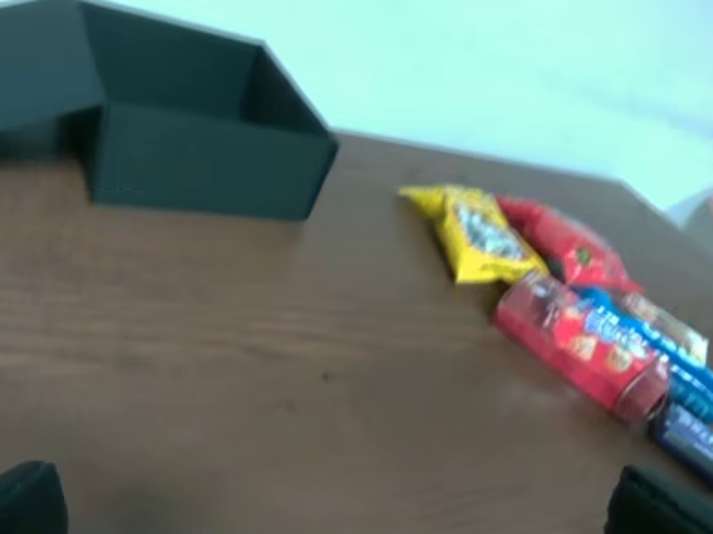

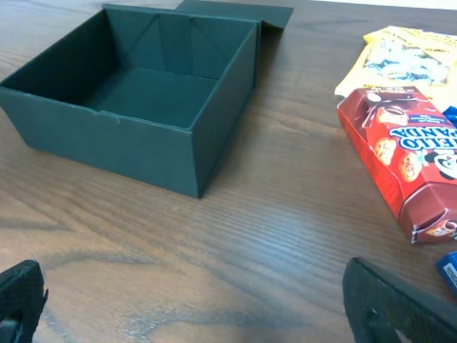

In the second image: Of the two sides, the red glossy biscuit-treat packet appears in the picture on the right.
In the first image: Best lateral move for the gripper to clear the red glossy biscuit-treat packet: left.
